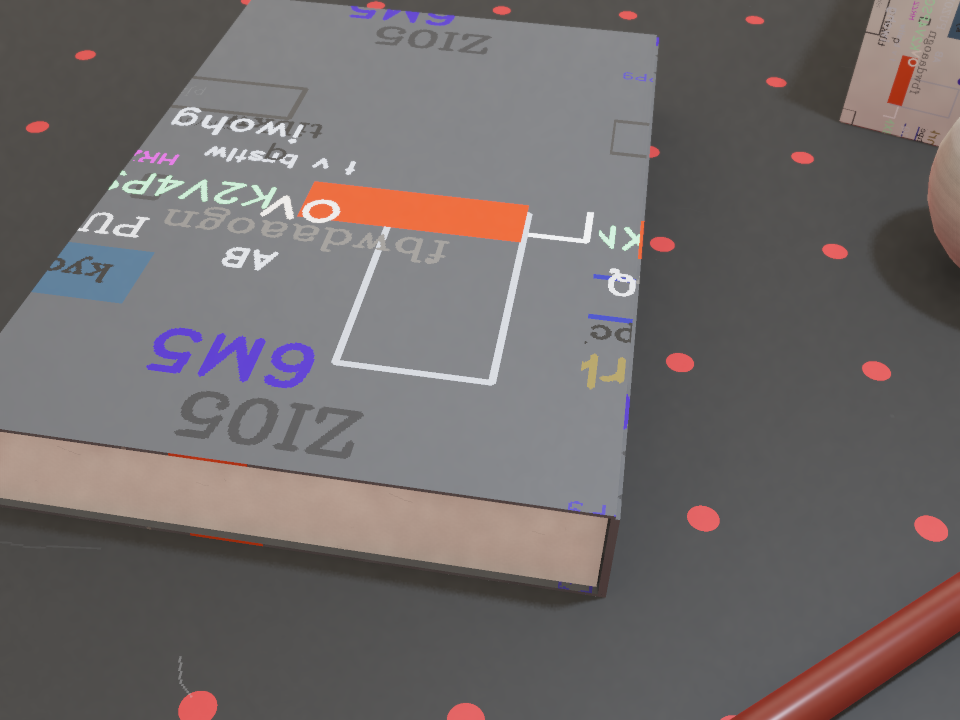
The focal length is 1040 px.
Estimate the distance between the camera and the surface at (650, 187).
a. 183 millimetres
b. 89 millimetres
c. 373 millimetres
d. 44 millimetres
c
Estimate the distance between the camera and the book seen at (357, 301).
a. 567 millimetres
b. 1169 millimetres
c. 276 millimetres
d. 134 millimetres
c
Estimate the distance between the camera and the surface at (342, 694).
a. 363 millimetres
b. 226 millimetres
b
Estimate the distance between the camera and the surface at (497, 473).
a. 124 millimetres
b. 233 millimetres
b
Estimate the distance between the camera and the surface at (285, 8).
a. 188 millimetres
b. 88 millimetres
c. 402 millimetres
c
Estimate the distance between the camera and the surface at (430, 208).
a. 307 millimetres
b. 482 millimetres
a
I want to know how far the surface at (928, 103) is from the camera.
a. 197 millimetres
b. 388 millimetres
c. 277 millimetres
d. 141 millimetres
b
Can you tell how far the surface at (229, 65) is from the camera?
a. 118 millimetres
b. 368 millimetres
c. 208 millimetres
b
